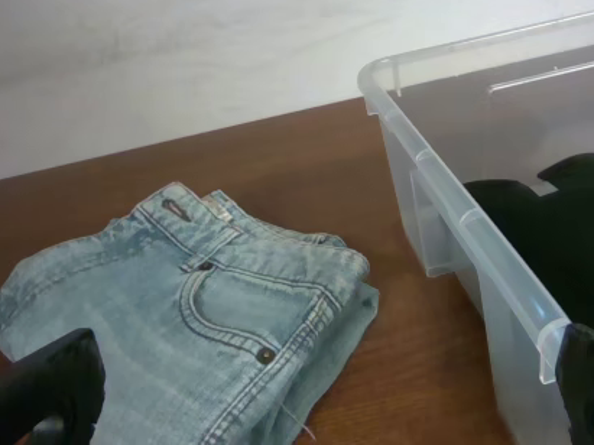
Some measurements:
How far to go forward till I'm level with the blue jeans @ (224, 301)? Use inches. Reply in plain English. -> Looking down the gripper's axis, the fingertips are behind the blue jeans @ (224, 301) by 6.6 in.
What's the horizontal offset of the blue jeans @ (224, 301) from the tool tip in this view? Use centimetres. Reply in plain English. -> Laterally, the blue jeans @ (224, 301) lies away from the gripper tips by 7.0 cm left.
